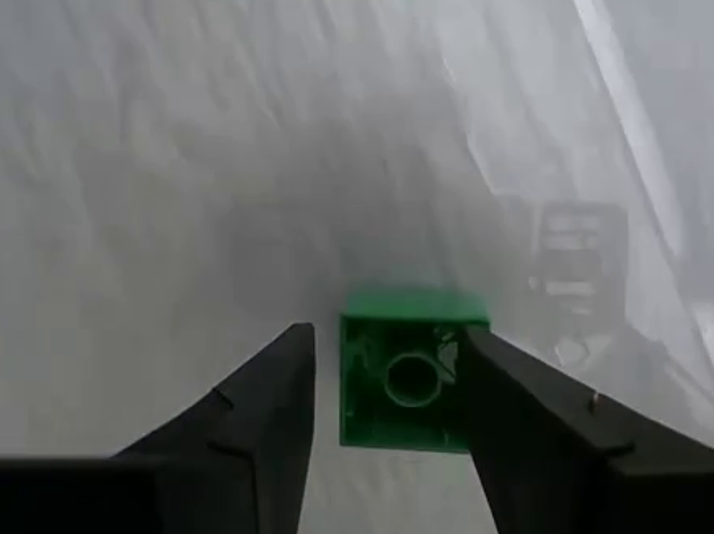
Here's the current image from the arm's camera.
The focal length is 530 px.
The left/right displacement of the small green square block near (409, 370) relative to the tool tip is 5 mm right.
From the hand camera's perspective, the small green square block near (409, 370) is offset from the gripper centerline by 9 mm down.
